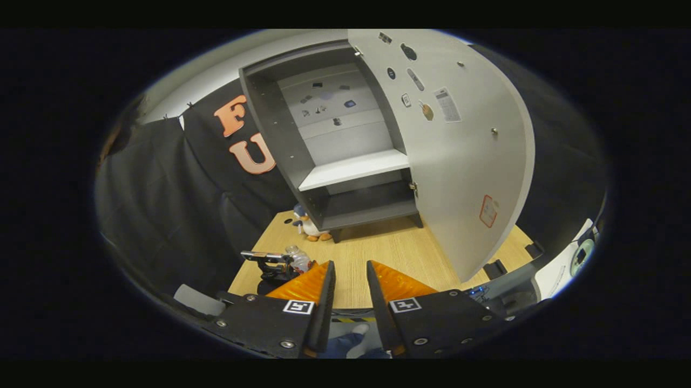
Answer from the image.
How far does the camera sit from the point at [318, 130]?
70.3 cm

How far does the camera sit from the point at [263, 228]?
124.9 cm

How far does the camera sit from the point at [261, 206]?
114.7 cm

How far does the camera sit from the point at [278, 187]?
106.9 cm

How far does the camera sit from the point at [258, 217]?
119.0 cm

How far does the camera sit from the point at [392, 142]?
72.9 cm

